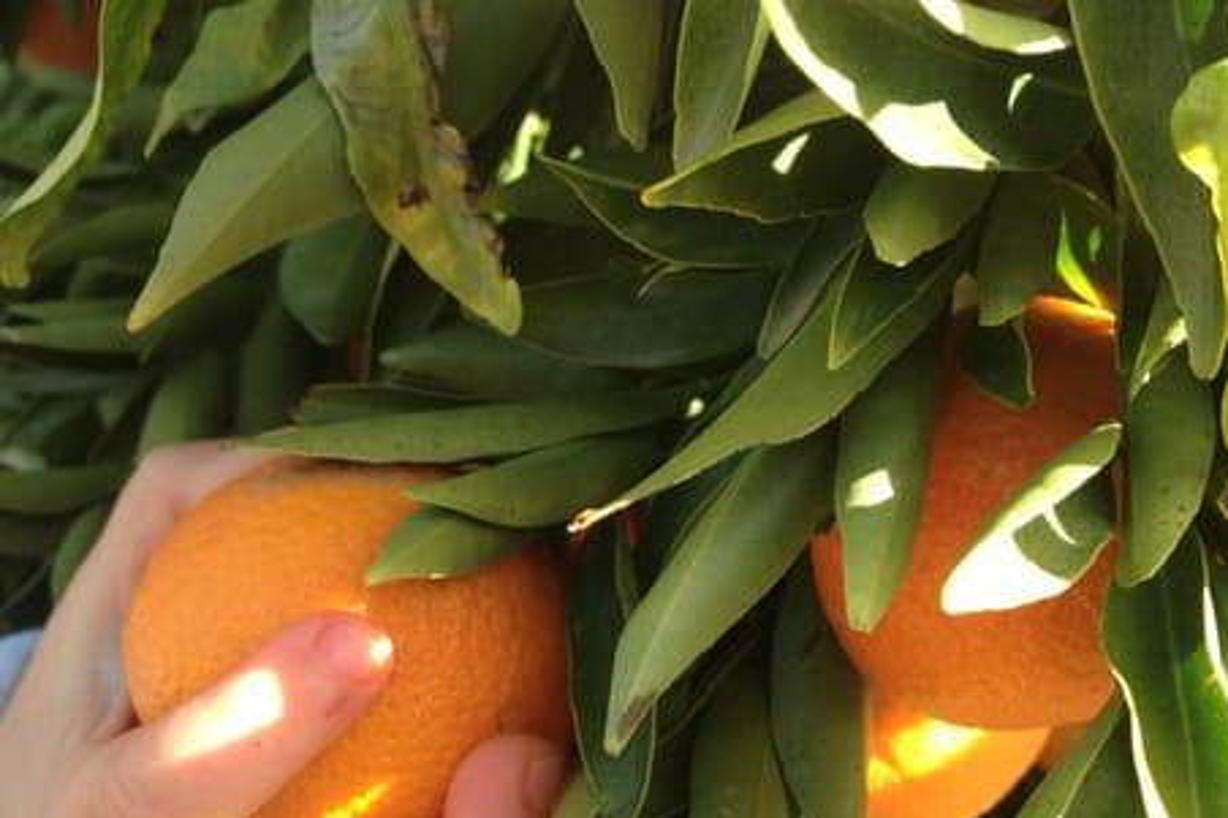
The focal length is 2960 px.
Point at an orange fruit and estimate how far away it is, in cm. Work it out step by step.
Position in the image: (427, 626)
Endpoints: (167, 544), (563, 735)
Span in the image = sqrt((563 - 167)**2 + (735 - 544)**2) = 440 px
Physical span ~ 7.4 cm
Distance = focal length * physical span / span in the image = 2960 * 7.4 / 440 = 49.8 cm
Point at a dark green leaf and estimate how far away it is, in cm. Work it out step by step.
Position in the image: (479, 428)
Endpoints: (262, 444), (685, 400)
Span in the image = sqrt((685 - 262)**2 + (444 - 400)**2) = 425 px
Physical span ~ 7.2 cm
Distance = focal length * physical span / span in the image = 2960 * 7.2 / 425 = 50.1 cm
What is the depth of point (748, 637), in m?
0.51
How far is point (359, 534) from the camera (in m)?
0.50
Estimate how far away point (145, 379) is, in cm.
62.1
